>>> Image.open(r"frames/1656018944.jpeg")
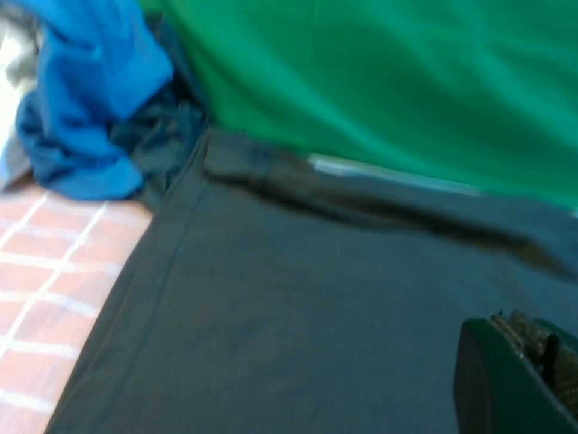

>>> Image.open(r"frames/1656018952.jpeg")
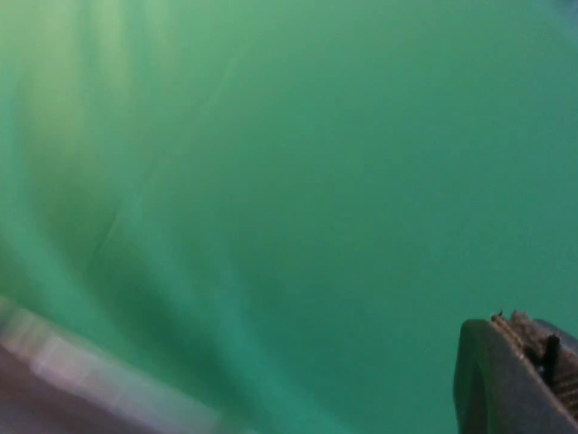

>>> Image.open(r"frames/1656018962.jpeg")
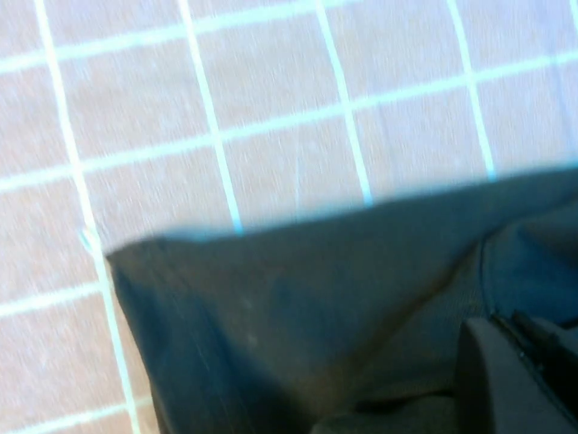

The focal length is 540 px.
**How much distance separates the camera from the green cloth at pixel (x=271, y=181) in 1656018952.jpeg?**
27.5in.

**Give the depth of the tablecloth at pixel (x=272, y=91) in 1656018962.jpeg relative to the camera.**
About 7.5in.

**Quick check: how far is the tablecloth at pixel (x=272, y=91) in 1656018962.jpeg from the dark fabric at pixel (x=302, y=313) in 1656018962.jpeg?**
My estimate is 3.0in.

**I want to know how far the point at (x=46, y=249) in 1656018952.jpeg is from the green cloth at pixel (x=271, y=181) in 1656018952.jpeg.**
Approximately 11.3in.

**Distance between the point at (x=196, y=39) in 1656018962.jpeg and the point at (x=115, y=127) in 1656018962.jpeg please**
roughly 1.6in

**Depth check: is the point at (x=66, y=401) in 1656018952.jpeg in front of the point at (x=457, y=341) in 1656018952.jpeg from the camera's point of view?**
Yes.

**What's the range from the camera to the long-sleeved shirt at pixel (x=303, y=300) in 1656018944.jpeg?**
Estimated at 16.2in.

